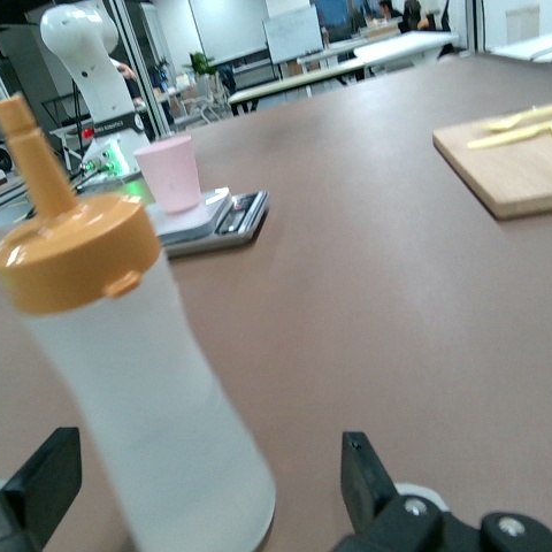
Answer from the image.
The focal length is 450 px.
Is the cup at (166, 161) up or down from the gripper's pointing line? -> To aim directly at the cup at (166, 161), the end effector must shift, in its own frame, up.
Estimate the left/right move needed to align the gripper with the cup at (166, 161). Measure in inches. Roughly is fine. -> Taken left-right from the claw, the cup at (166, 161) is located 3in left.
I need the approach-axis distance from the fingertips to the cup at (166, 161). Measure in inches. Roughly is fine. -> To be level with the cup at (166, 161), the gripper must still advance 16in.
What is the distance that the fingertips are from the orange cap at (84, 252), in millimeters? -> Distance from the claw tips to the orange cap at (84, 252) is estimated at 85mm.
